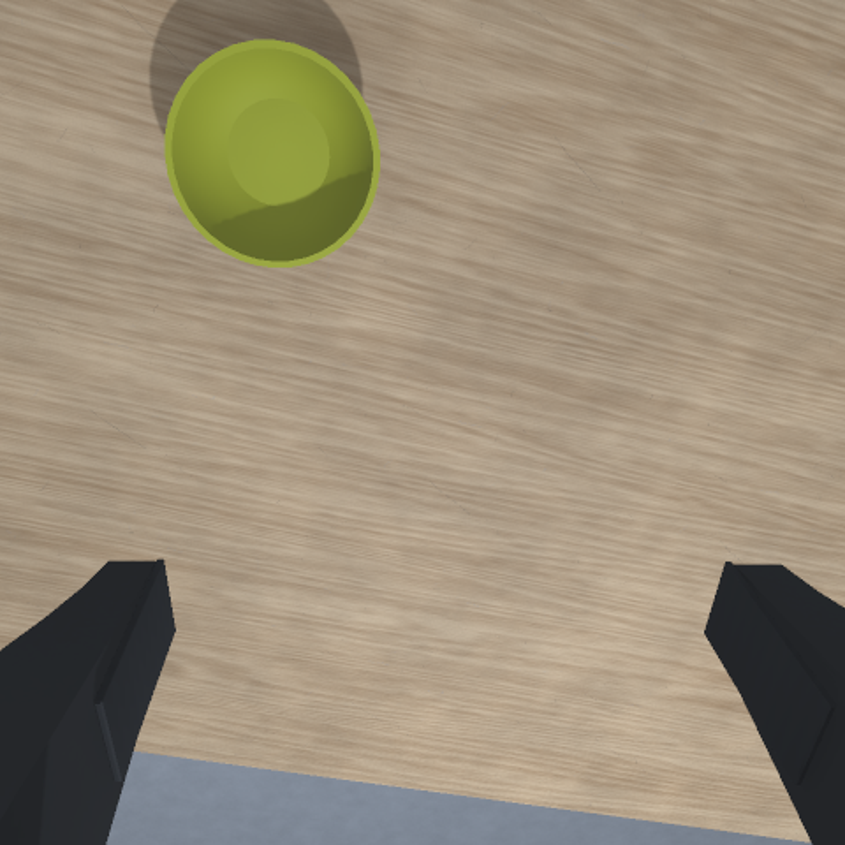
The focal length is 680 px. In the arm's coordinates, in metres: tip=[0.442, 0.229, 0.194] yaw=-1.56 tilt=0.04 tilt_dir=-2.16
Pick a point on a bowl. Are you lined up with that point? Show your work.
Bowl: at (271, 154)
Spot straight below the gripper: (374, 213)
Gap right in the picture ≈ -0.047 m
Gap up in the picture ≈ 0.028 m
Picture right, in the arm's axes = (cos(yaw), sin(yaw)) = (cos(-1.56), sin(-1.56)) = (0.011, -1.000)
Picture up, in the arm's axes = (-sin(yaw), cos(yaw)) = (1.000, 0.011)
Move = gap right × picture right + gap up × picture up = -0.047 × (0.011, -1.000) + 0.028 × (1.000, 0.011) = (0.027, 0.047) m
New position = tip + move = (0.442, 0.229) + (0.027, 0.047) = (0.469, 0.276) m
Length of the move = √(0.027² + 0.047²) = 0.054 m
Lined up (within 0.02 m)? 0.054 ≥ 0.02, so no
